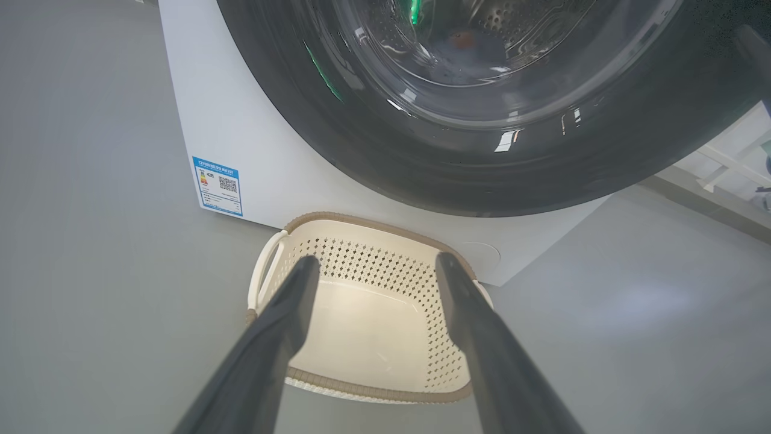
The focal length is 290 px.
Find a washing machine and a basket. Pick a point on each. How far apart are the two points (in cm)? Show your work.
Washing machine: pixel (338, 79), depth ~ 29.4 cm
Basket: pixel (378, 356), depth ~ 44.5 cm
Gap across the image ~ 35.6 cm
Depth gap = 44.5 - 29.4 = 15.1 cm
Distance = sqrt(gap across the image**2 + depth gap**2) = sqrt(35.6**2 + 15.1**2) = 38.7 cm
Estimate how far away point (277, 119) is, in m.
0.355
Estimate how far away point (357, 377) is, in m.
0.414
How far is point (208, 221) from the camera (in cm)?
50.4
